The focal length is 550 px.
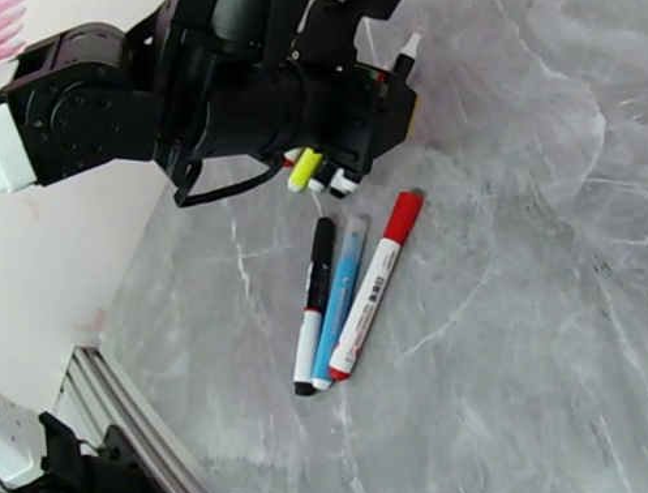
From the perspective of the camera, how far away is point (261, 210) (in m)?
0.55

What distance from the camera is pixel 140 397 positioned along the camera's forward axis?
580 mm

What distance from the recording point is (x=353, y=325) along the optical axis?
390 millimetres

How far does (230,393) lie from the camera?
0.48m

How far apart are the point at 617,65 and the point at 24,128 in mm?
371

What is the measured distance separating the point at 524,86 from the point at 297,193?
0.23 metres

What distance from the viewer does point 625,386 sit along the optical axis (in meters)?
0.26

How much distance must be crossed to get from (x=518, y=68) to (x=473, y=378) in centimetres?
23.9

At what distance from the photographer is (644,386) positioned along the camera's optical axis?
25.1 centimetres

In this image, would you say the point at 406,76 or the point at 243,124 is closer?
the point at 243,124

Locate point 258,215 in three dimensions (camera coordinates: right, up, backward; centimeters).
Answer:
(-6.5, 3.0, -54.7)

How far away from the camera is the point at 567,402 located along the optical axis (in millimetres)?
279

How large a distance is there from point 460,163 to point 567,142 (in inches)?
3.31

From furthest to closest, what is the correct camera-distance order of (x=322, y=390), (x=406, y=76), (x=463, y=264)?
(x=406, y=76) → (x=322, y=390) → (x=463, y=264)

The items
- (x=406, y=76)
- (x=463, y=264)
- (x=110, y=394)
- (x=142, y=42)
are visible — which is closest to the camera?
(x=142, y=42)

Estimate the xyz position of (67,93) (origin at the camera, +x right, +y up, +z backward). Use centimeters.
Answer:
(-11.9, 7.0, -22.3)

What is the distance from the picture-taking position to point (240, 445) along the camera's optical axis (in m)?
0.44

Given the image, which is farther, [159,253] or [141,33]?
[159,253]

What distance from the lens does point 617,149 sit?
314 mm

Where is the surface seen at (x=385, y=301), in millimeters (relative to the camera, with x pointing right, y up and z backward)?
(44, -40, -397)

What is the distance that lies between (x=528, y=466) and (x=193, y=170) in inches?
9.83

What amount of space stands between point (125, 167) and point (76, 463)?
43.7 cm
